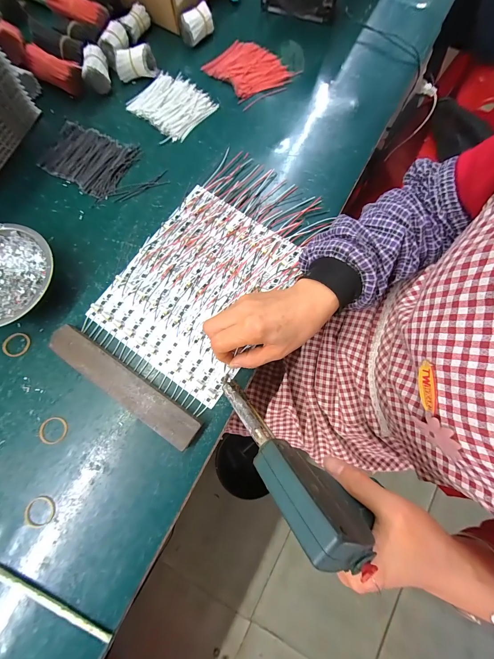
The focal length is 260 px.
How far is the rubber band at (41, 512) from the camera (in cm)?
27.3
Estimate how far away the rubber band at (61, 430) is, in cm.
28.9
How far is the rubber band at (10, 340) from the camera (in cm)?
31.0
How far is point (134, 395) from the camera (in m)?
0.286
